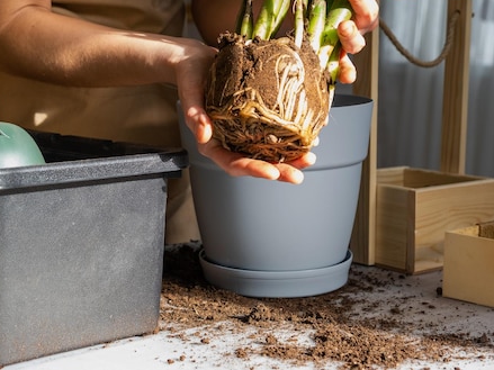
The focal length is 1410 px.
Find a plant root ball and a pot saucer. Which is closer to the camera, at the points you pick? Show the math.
Plant root ball: at (267, 97), depth ≈ 142.9 cm
Pot saucer: at (277, 279), depth ≈ 166.3 cm
Compare the depths: 142.9 < 166.3
Answer: plant root ball
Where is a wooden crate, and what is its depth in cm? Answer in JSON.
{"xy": [423, 193], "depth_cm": 182.5}
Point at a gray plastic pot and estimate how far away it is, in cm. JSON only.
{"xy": [284, 214], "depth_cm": 164.6}
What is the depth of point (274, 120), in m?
1.429
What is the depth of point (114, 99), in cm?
190.5
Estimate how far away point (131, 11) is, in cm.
192.0
